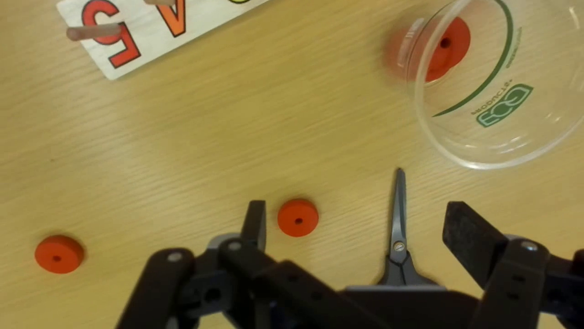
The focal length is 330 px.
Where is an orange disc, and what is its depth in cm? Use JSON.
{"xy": [299, 213], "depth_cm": 30.0}
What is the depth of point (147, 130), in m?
0.26
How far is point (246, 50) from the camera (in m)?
0.24
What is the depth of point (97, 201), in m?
0.29
